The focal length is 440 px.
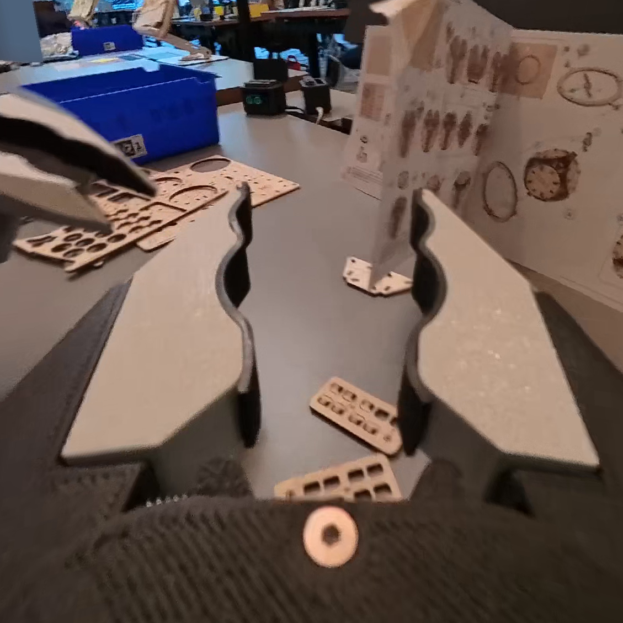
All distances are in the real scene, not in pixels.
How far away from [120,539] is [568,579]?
48mm

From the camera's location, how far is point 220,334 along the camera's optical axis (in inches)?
3.29

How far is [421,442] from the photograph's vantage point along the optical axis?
82mm

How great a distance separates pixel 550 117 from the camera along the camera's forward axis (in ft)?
0.958

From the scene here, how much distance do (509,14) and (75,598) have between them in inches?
16.74

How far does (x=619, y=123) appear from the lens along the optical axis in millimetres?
262

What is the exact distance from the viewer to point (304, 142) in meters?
0.626

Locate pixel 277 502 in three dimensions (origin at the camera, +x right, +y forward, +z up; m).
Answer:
(-0.004, 0.059, -0.021)

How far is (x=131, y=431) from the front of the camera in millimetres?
71

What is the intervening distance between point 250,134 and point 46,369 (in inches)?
26.57

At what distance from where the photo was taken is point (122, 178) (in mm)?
221

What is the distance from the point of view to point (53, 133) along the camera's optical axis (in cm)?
21.8

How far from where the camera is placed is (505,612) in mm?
50

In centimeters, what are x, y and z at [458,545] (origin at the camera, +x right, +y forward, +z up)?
(1.7, 5.4, -2.5)

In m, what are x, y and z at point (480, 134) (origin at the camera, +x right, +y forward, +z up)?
(0.133, 0.320, 0.141)
